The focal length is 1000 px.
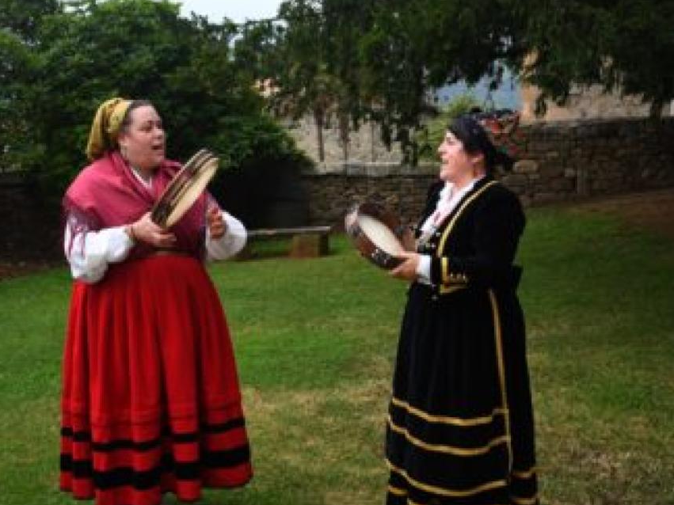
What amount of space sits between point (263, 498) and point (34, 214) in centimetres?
1023

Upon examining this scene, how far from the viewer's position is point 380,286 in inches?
416

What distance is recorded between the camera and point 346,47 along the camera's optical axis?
30.8ft

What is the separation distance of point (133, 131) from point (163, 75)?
10.0 metres

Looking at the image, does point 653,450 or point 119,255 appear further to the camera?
point 653,450

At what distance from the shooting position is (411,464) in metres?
3.92

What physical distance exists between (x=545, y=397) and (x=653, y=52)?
2242mm

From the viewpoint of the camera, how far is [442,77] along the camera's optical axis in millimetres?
9947

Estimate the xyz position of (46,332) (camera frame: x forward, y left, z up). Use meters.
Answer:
(9.06, 2.65, -0.73)

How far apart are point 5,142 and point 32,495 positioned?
854 cm

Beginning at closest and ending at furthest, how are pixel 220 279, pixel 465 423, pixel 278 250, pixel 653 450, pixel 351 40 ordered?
1. pixel 465 423
2. pixel 653 450
3. pixel 351 40
4. pixel 220 279
5. pixel 278 250

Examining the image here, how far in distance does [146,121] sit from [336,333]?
4525mm

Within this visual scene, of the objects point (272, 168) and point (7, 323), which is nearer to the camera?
point (7, 323)

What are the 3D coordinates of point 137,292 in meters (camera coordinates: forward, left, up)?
(4.01, 0.80, -0.16)

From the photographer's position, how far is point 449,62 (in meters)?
9.60

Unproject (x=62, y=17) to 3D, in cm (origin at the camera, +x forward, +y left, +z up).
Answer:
(1407, 388, 333)

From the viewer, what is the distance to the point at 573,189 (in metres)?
15.9

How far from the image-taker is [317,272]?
11.6m

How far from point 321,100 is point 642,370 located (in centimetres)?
1098

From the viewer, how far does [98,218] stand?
4.01 m

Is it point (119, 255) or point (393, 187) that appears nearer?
point (119, 255)

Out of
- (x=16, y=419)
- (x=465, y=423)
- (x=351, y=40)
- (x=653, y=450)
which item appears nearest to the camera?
(x=465, y=423)

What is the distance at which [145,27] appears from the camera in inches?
555
